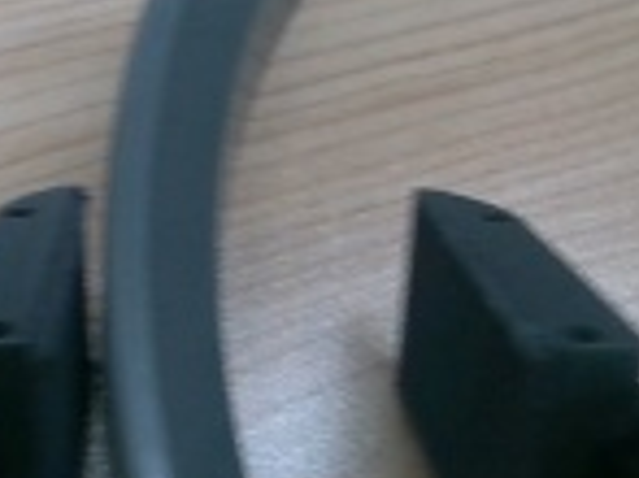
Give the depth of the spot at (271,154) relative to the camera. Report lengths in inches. About 5.0 in from the camera.
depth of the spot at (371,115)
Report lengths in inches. 5.2 in.
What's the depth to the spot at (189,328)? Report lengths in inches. The spot at (189,328) sits about 3.4 in away.
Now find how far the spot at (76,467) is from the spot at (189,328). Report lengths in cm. Close to 1.7 cm.
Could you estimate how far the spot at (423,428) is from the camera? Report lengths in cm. 10.2 cm from the camera.
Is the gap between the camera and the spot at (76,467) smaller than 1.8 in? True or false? False.
